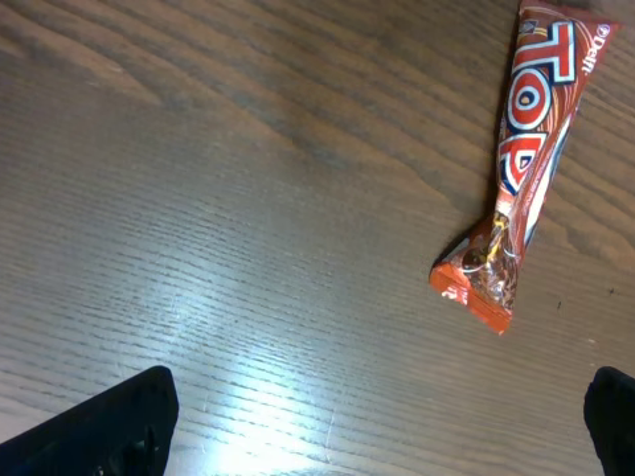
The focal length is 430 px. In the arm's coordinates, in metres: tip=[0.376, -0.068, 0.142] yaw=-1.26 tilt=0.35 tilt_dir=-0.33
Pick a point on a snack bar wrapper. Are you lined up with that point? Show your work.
Snack bar wrapper: at (564, 37)
Going straight down, the gripper lands at: (320, 252)
Gap right in the image ≈ 0.119 m
Gap up in the image ≈ 0.112 m
Image right, in the arm's axes = (cos(yaw), sin(yaw)) = (cos(-1.26), sin(-1.26)) = (0.306, -0.952)
Image up, in the arm's axes = (-sin(yaw), cos(yaw)) = (0.952, 0.306)
Move = gap right × image right + gap up × image up = 0.119 × (0.306, -0.952) + 0.112 × (0.952, 0.306) = (0.143, -0.079) m
Target = tip + move = (0.376, -0.068) + (0.143, -0.079) = (0.519, -0.147) m
Length of the move = √(0.143² + (-0.079)²) = 0.163 m
Lined up (within 0.02 m)? 0.163 ≥ 0.02, so no
